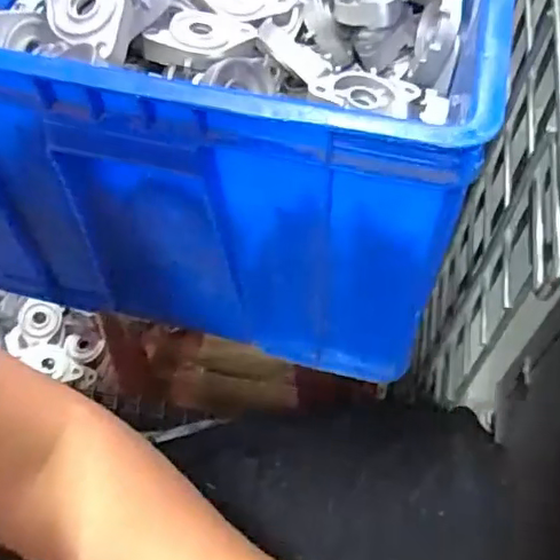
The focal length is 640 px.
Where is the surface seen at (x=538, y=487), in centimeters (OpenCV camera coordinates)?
(30.0, 23.7, 77.0)

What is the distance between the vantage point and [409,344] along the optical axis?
0.491m

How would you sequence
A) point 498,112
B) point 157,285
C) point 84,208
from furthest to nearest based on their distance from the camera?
point 157,285
point 84,208
point 498,112

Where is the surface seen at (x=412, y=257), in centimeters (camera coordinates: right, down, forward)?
(8.5, -1.6, 40.7)

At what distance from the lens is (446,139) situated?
30.8 centimetres

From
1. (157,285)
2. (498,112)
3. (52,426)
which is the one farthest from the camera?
(157,285)

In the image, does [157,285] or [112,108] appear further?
[157,285]

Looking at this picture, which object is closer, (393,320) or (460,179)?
(460,179)

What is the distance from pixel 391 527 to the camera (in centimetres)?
45.0

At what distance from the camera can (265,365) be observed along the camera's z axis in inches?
42.21

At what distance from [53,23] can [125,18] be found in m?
0.058

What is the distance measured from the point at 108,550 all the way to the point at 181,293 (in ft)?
0.711

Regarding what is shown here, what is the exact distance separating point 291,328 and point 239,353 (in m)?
0.578

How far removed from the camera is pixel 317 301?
1.583 feet

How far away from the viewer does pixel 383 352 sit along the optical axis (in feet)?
1.675

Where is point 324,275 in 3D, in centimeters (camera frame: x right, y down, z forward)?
(3.2, -0.5, 45.3)

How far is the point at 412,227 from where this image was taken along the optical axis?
1.249 ft

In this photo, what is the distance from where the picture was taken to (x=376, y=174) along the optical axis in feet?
1.126

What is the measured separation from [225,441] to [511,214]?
0.258 metres

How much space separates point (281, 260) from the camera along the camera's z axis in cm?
45.2

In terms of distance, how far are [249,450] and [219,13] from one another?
393 mm

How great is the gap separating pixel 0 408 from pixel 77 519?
0.252 feet

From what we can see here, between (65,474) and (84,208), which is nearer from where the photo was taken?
(65,474)
